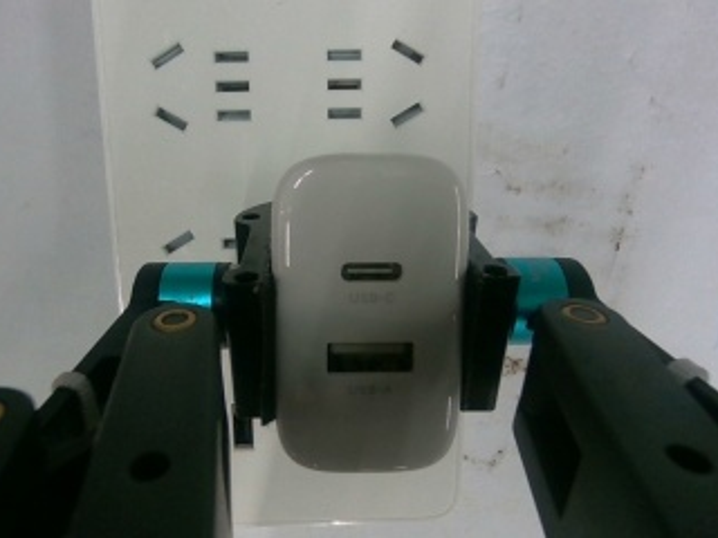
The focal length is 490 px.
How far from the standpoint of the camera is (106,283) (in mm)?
141

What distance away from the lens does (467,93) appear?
113 mm

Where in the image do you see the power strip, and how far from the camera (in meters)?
(283,88), 0.109 meters

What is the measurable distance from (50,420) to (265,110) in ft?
0.255

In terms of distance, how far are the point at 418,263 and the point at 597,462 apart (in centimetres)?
3.3

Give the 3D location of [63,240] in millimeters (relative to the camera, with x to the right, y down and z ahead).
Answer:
(-88, -8, 137)

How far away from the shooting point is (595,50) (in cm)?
14.4

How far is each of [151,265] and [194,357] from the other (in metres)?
0.023

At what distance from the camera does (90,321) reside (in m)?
0.142

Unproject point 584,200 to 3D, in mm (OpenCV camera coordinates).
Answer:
(66, -20, 151)

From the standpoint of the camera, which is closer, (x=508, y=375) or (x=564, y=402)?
(x=564, y=402)

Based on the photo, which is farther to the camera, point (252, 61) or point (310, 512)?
point (310, 512)

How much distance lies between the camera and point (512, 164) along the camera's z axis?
0.483ft

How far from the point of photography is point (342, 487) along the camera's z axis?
0.417 feet

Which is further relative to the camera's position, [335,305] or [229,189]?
[229,189]

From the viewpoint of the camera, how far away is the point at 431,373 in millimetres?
76

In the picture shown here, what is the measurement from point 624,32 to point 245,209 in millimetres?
118

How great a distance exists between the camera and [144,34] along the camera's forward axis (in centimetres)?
10.4
